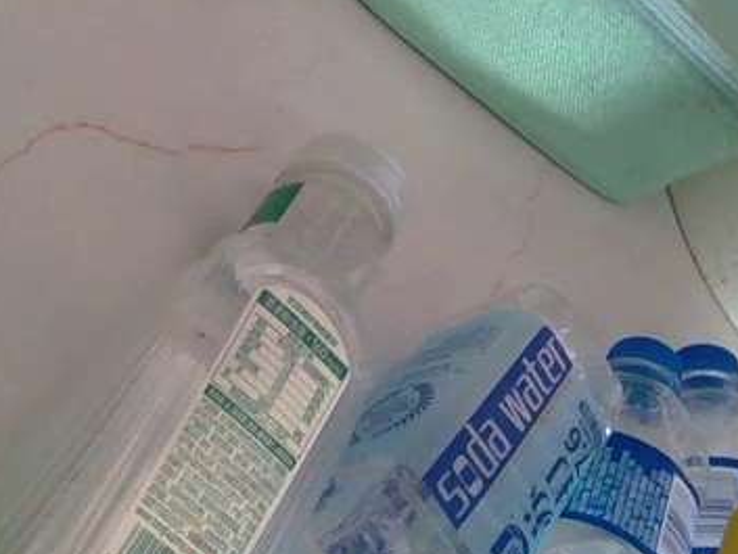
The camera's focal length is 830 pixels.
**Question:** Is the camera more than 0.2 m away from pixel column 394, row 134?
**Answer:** Yes

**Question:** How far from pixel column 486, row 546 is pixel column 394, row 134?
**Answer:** About 0.172 m

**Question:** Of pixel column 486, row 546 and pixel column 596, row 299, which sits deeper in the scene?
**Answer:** Pixel column 596, row 299

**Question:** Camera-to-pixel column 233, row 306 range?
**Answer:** About 0.182 m

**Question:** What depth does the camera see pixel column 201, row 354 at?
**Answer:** About 0.173 m

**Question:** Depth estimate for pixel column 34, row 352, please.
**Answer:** About 0.205 m

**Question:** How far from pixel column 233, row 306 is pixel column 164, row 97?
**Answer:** About 0.105 m

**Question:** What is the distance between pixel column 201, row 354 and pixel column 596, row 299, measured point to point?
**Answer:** About 0.256 m

